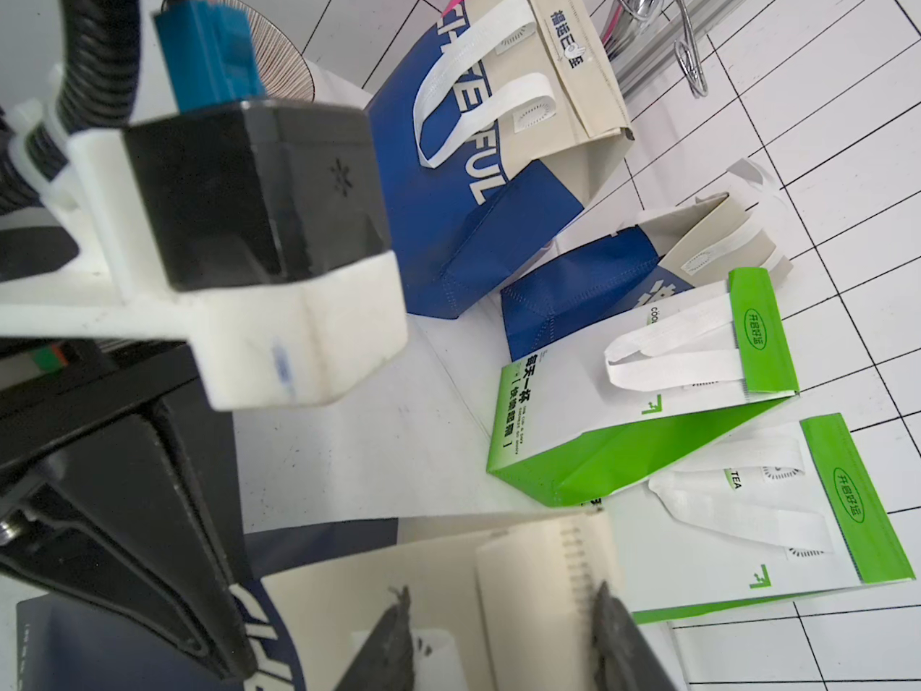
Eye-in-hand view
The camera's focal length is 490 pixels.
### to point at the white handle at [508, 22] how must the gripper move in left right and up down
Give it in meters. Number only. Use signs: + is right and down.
+0.002, -0.133

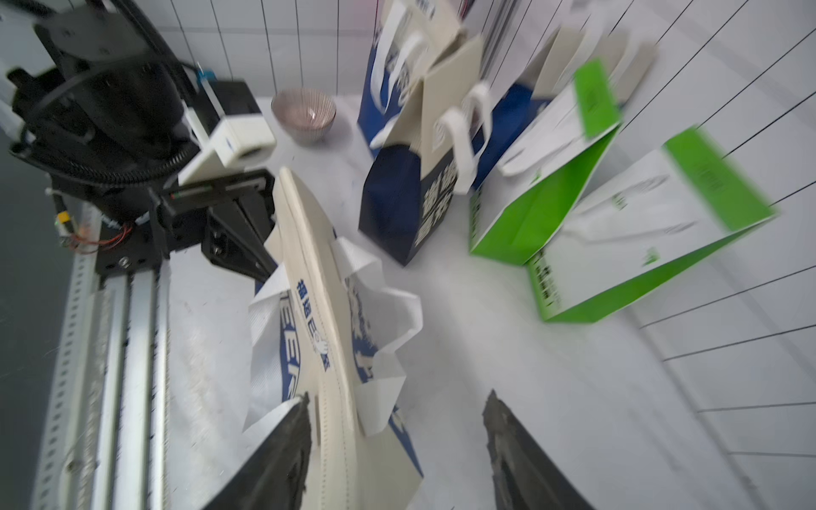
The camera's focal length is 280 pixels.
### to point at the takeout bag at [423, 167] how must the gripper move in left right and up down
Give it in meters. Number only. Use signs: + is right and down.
+0.026, -0.029

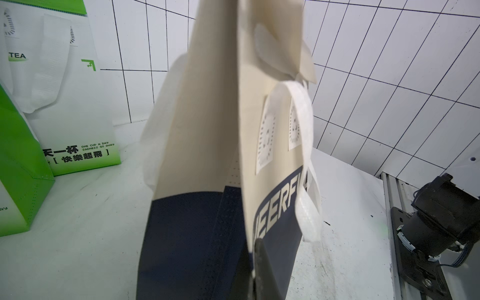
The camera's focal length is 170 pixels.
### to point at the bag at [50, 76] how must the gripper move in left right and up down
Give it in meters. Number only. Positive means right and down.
-0.282, -0.068

